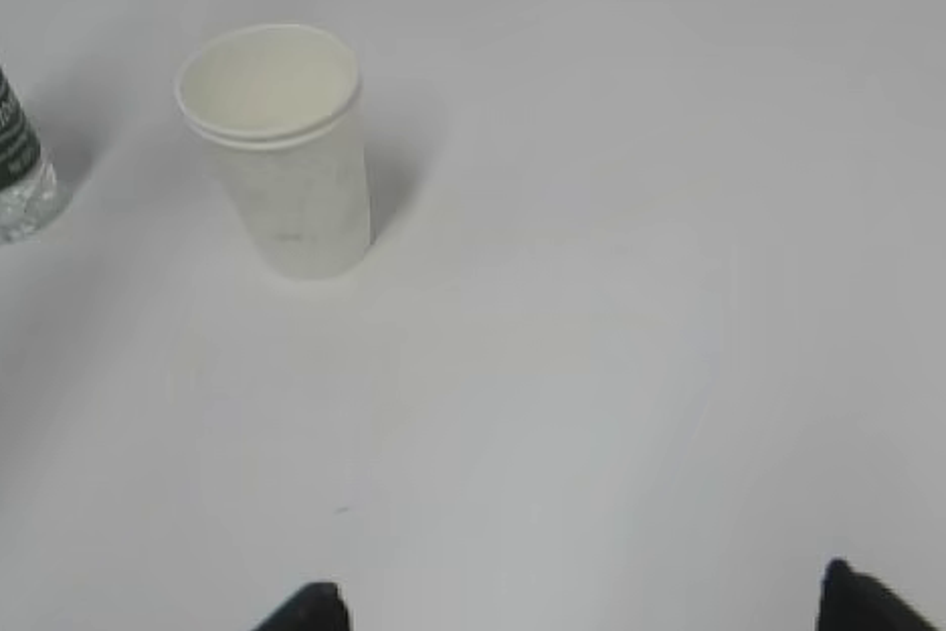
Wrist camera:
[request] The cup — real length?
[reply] 10.5 centimetres
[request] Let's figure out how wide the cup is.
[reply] 6.2 centimetres
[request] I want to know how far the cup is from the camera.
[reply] 39.0 centimetres
